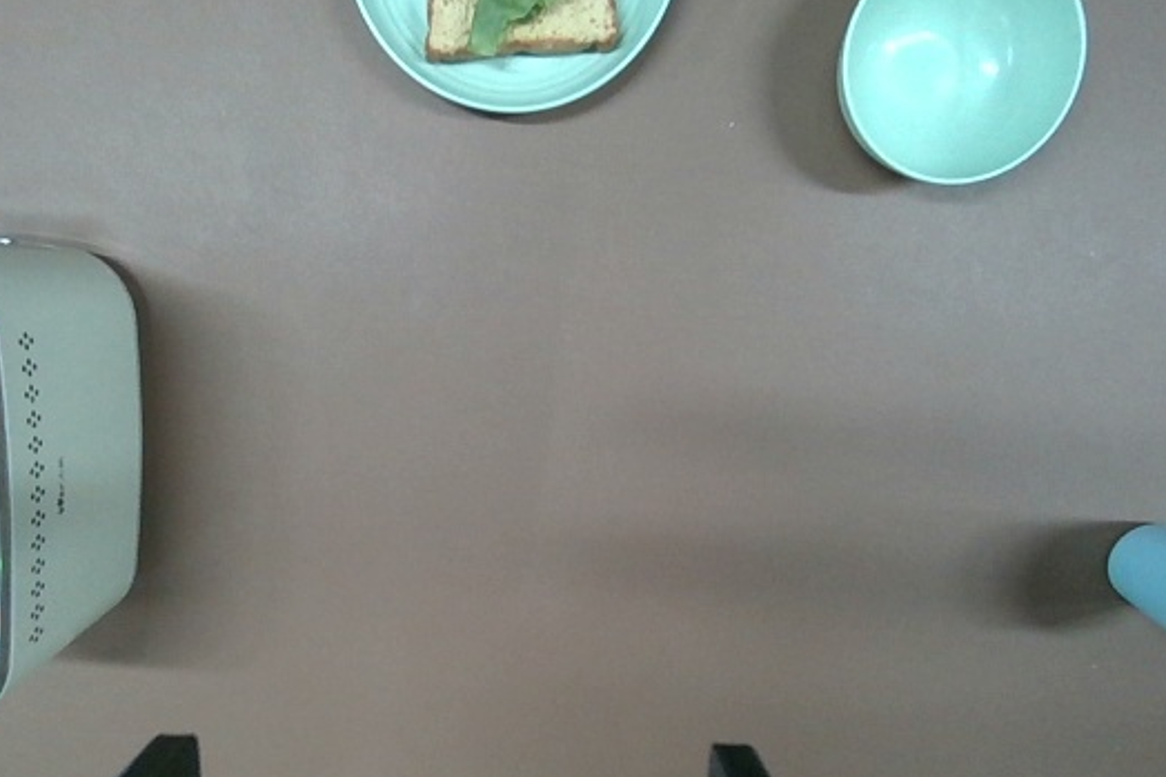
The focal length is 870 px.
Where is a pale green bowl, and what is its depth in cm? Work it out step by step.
Position in the image: (964, 43)
Edge pixels: (842, 55), (1084, 55)
Span in the image = 1084 − 842 = 242 px
Physical span ≈ 13.3 cm
Distance = focal length × physical span ÷ span in the image = 870 × 13.3 ÷ 242 = 47.8 cm
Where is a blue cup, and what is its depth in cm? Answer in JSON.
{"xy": [1162, 564], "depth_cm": 54.3}
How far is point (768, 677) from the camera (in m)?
0.62
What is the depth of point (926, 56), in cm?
52.1
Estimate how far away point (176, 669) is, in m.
0.63
